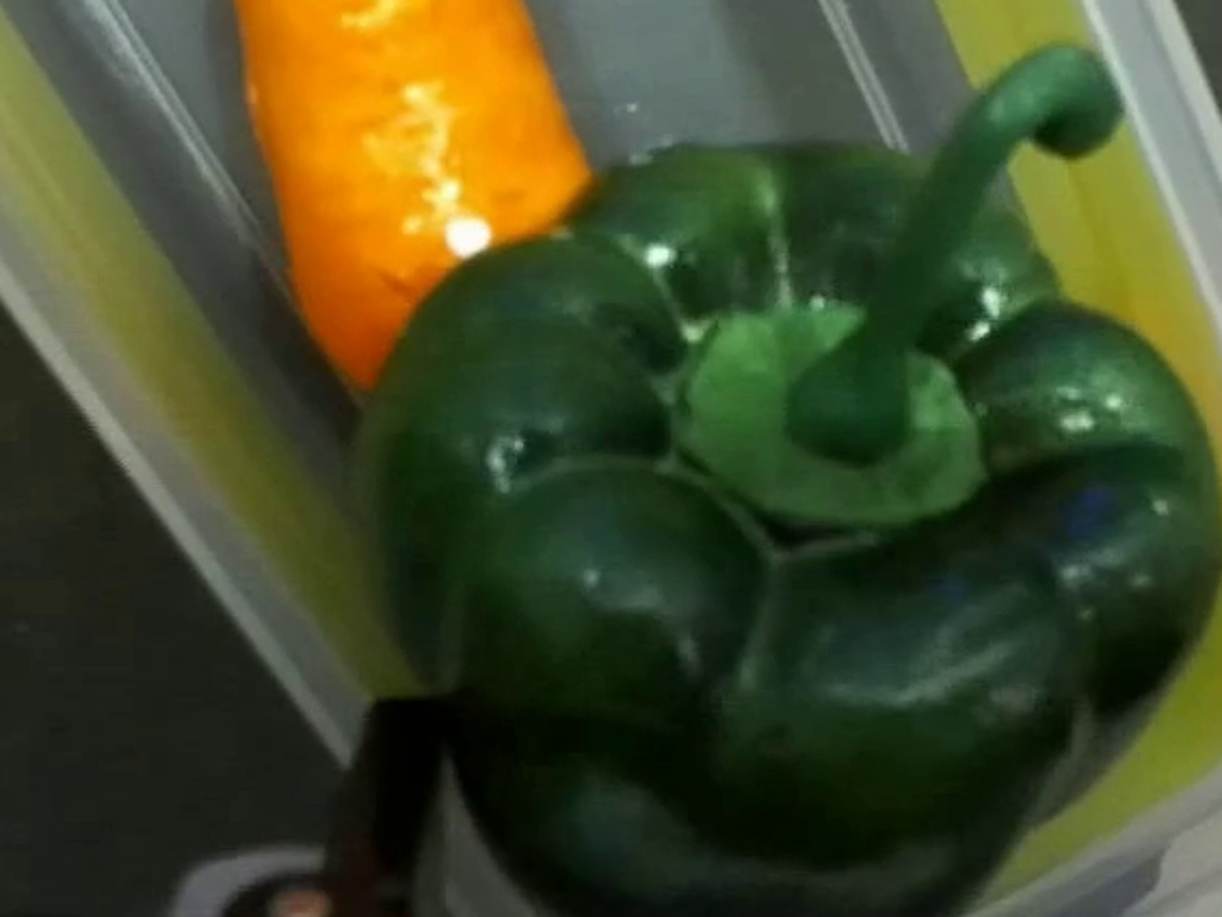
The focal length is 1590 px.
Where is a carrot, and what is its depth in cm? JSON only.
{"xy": [390, 57], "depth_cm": 17.7}
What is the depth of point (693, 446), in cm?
14.6
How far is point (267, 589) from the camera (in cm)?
23.9
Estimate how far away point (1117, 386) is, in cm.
14.5
